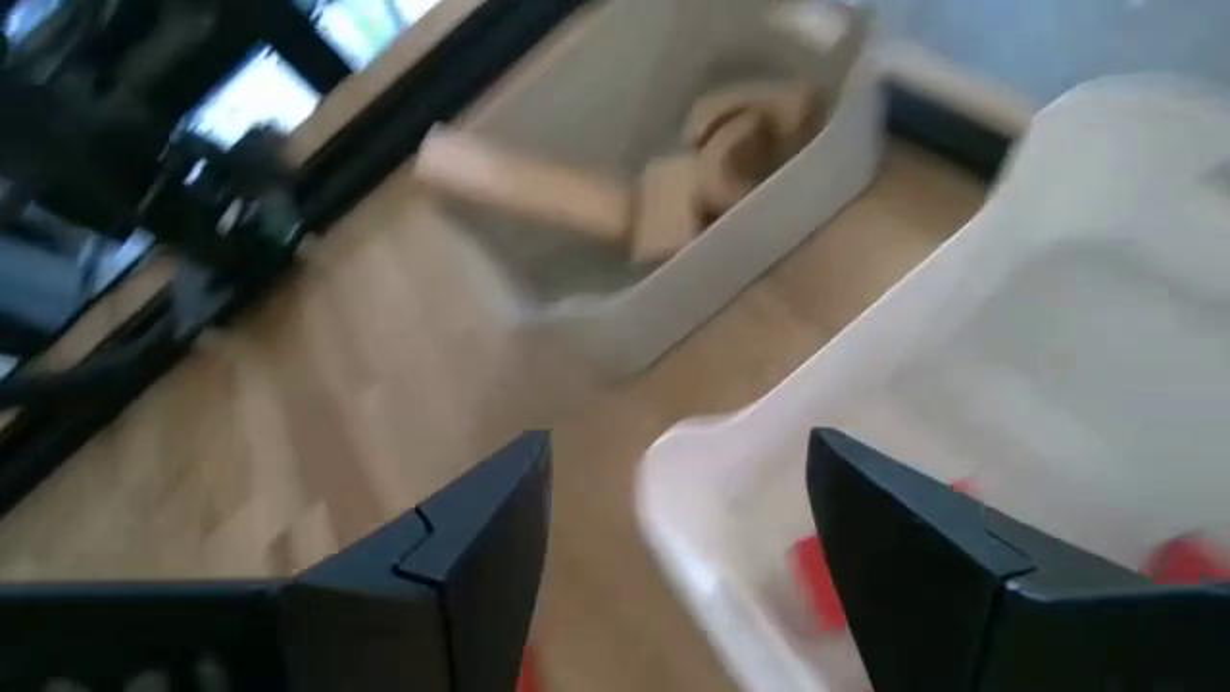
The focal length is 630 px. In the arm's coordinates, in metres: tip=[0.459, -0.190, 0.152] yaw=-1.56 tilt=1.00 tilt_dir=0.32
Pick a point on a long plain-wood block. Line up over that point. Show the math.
Long plain-wood block: pixel (475, 172)
Going straight down, the gripper lands at: (839, 605)
Error right in the picture ≈ -0.130 m
Error up in the picture ≈ 0.201 m
Picture right, in the arm's axes = (cos(yaw), sin(yaw)) = (cos(-1.56), sin(-1.56)) = (0.011, -1.000)
Picture up, in the arm's axes = (-sin(yaw), cos(yaw)) = (1.000, 0.011)
Move = error right · picture right + error up · picture up = -0.130 · (0.011, -1.000) + 0.201 · (1.000, 0.011) = (0.200, 0.132) m
Target = tip + move = (0.459, -0.190) + (0.200, 0.132) = (0.659, -0.058) m
Length of the move = √(0.200² + 0.132²) = 0.240 m
Already lined up (within 0.02 m)? 0.240 ≥ 0.02, so no
